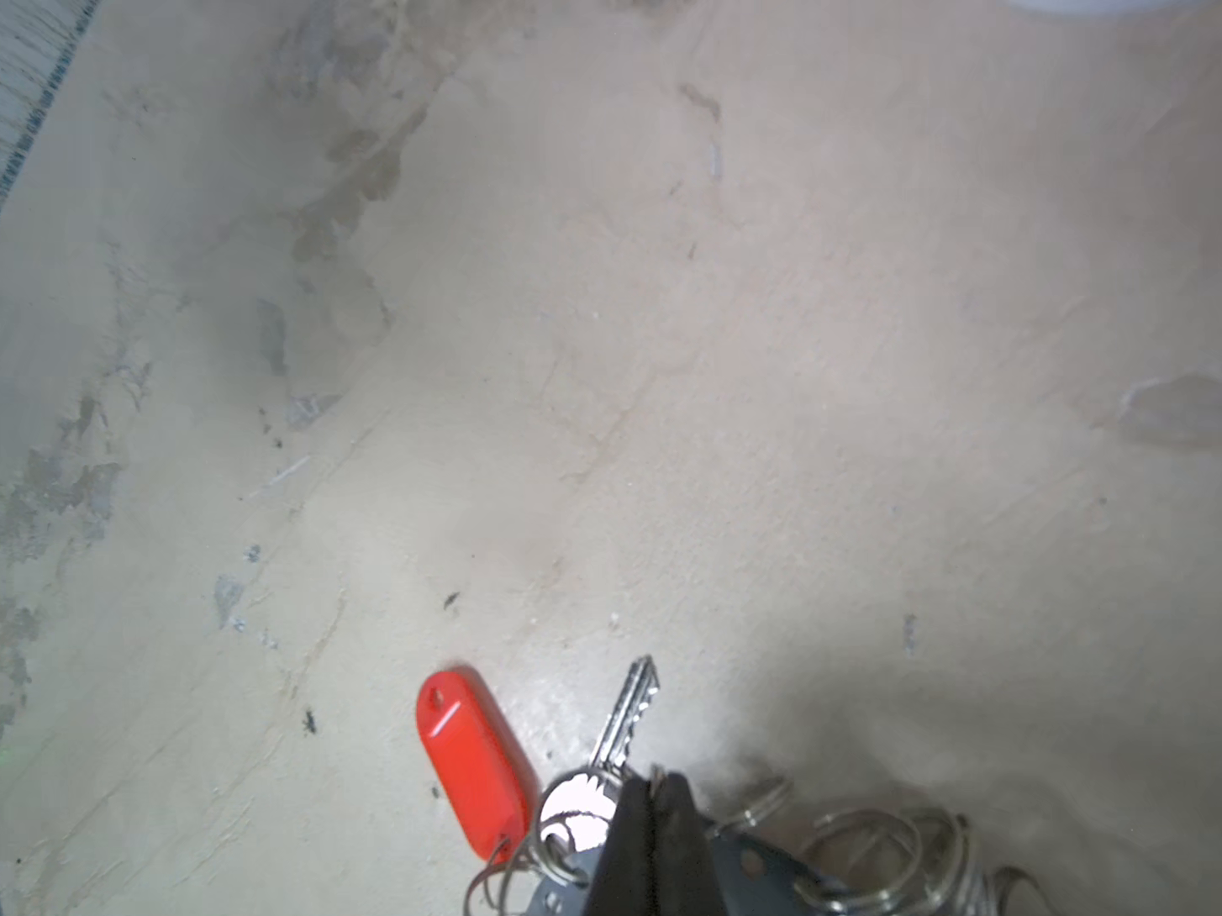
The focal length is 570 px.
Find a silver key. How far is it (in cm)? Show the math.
Location: (639, 687)
Edges: (605, 768), (651, 659)
Apparent span = sqrt((651 - 605)^2 + (768 - 659)^2) = 118 px
Real span ≈ 2.7 cm
Depth = focal length * real span / apparent span = 570 * 2.7 / 118 = 13.0 cm
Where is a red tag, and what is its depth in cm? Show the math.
Location: (477, 758)
Edges: (438, 672), (518, 843)
Apparent span = sqrt((518 - 438)^2 + (843 - 672)^2) = 189 px
Real span ≈ 4.6 cm
Depth = focal length * real span / apparent span = 570 * 4.6 / 189 = 13.9 cm
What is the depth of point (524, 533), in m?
0.16
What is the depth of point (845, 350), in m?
0.13
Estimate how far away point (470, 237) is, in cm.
18.2
